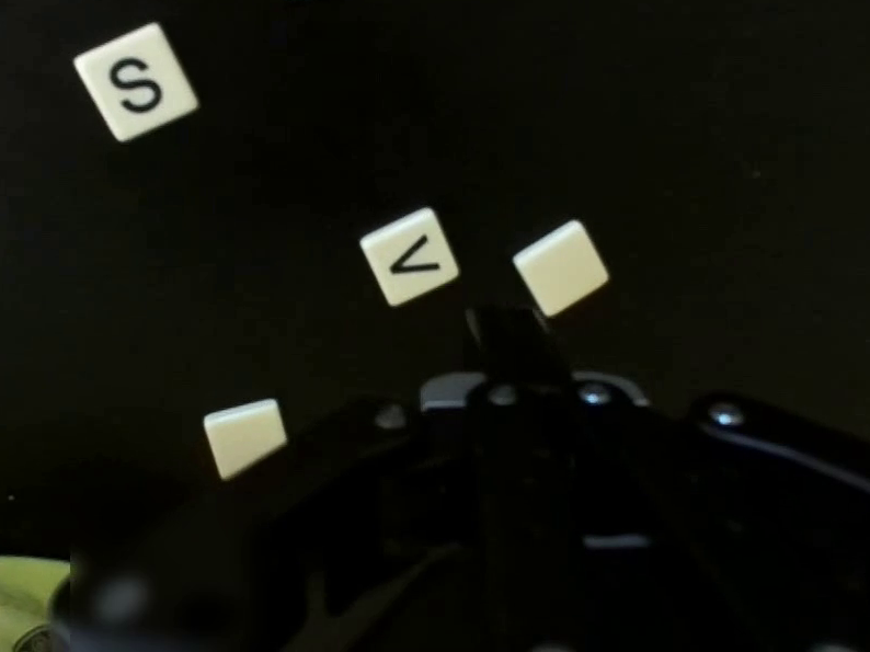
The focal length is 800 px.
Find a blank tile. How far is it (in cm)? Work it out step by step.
Pixel: (559, 264)
Endpoints: (530, 287), (594, 249)
Span in the image = √((594 - 530)² + (287 - 249)²) = 74 px
True span ≈ 1.9 cm
Distance = focal length · true span / span in the image = 800 · 1.9 / 74 = 20.5 cm
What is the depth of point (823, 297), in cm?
22.1
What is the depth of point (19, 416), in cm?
19.5
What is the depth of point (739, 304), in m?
0.217
